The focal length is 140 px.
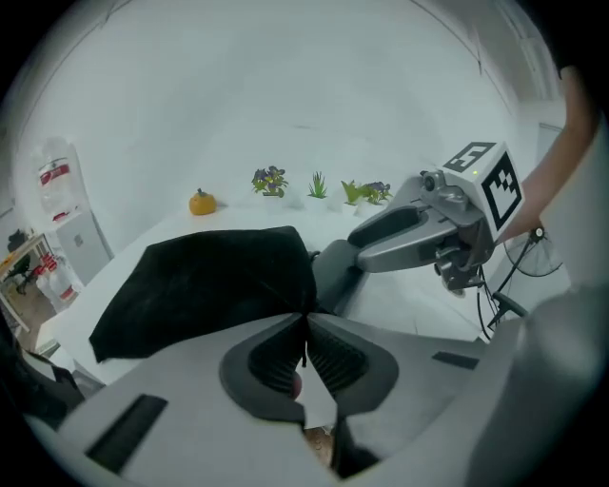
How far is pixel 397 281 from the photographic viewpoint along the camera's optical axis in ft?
0.79

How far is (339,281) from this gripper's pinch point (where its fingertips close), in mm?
39

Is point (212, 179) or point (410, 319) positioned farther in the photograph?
point (212, 179)

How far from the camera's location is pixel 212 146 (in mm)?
415

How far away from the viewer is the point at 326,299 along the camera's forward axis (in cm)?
12.2

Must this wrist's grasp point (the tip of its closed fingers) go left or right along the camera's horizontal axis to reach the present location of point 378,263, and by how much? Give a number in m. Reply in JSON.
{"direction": "right", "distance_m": 0.060}

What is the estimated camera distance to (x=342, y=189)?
0.57m

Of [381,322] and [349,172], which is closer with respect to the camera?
[381,322]

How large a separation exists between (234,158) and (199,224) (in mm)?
271

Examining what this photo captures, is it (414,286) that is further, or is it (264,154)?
(264,154)

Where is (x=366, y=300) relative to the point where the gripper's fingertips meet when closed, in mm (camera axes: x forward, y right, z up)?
(92, 89, -34)

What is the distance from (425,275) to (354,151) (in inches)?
19.99

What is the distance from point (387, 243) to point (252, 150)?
542mm

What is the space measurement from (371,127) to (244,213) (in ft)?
1.99

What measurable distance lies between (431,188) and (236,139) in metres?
0.58

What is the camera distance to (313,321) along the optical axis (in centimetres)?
9.4

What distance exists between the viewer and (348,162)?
0.52 m

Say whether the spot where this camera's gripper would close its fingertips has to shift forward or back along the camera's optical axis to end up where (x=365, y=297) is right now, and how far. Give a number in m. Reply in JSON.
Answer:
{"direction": "forward", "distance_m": 0.097}

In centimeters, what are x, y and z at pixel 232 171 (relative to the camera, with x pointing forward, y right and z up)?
(47.7, -26.7, 27.1)

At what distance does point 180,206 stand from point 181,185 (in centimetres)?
9.3

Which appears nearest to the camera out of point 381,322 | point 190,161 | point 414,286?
point 381,322

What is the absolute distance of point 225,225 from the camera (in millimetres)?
389

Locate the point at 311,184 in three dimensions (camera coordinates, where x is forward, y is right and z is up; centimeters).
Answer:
(48.7, 2.9, 21.1)

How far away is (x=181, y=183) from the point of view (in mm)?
452

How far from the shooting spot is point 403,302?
19.5 centimetres

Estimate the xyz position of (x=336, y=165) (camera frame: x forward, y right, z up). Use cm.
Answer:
(52.4, 13.1, 30.9)

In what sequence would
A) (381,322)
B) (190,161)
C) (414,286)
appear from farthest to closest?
(190,161) > (414,286) > (381,322)
